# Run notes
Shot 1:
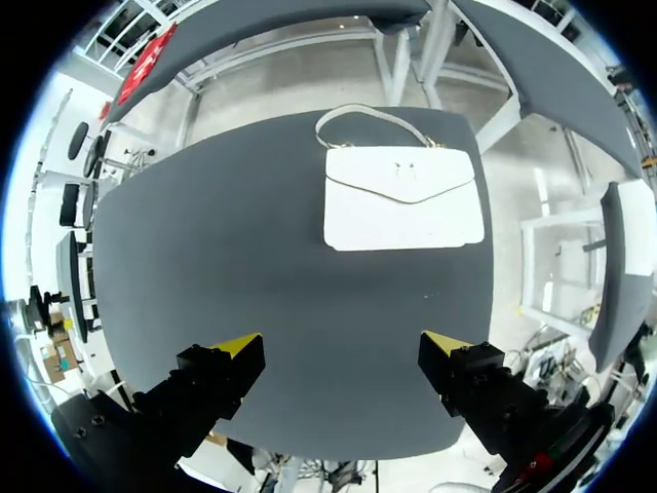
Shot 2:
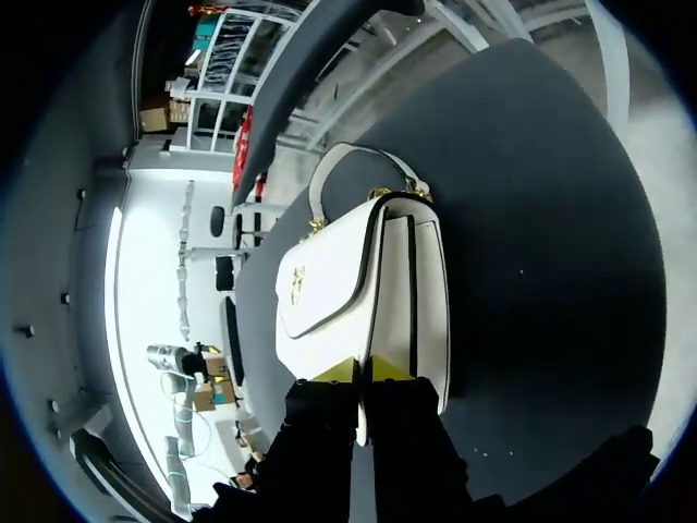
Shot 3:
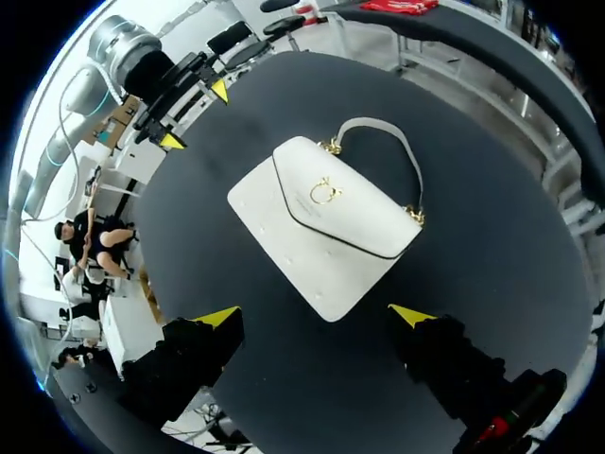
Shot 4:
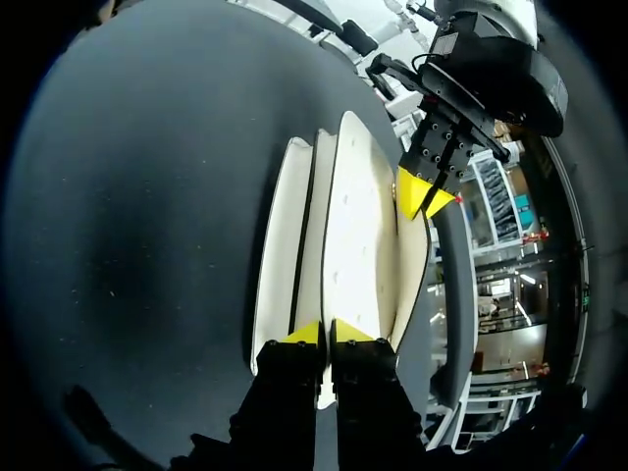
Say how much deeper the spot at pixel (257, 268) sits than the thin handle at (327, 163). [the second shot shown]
Approx. 12.4 in
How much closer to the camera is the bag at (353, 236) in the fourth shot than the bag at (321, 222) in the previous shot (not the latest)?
2.6 in
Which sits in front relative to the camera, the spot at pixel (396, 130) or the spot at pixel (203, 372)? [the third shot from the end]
The spot at pixel (396, 130)
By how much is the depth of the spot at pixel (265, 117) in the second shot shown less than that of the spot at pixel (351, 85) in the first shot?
12.5 in
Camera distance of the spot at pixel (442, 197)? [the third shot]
Approx. 8.6 in
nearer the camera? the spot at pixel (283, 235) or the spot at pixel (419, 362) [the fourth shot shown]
The spot at pixel (283, 235)
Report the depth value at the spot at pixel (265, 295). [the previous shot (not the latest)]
Approx. 10.2 in
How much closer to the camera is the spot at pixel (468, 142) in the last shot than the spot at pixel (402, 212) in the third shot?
2.2 in
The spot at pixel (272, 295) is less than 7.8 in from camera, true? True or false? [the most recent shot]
True
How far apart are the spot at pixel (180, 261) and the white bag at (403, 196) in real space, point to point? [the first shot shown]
Approx. 16.0 in
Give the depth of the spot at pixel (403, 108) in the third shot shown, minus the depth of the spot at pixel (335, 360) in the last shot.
7.4 in
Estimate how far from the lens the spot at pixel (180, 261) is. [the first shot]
Approx. 13.4 in
